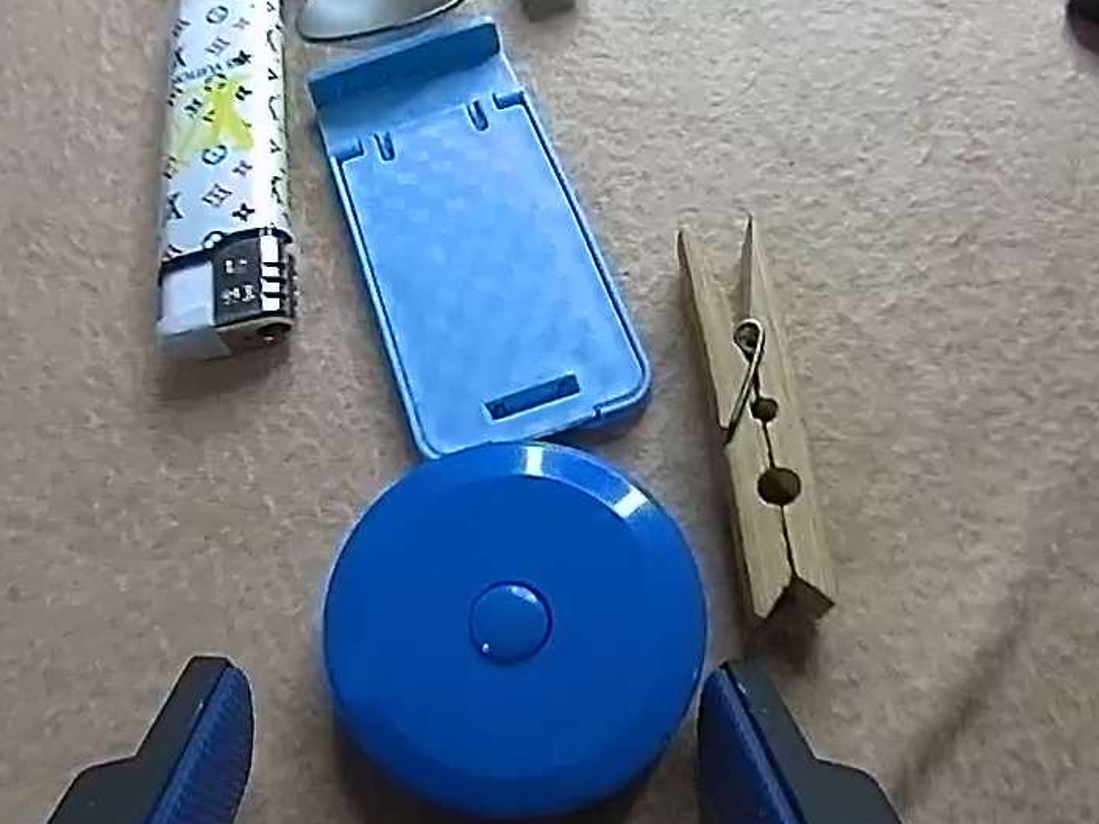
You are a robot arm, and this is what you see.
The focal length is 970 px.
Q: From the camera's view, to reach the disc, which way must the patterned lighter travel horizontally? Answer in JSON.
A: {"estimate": "right"}
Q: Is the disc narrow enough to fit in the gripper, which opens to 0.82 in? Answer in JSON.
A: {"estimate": false}
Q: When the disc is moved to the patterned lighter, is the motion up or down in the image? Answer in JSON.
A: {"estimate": "up"}
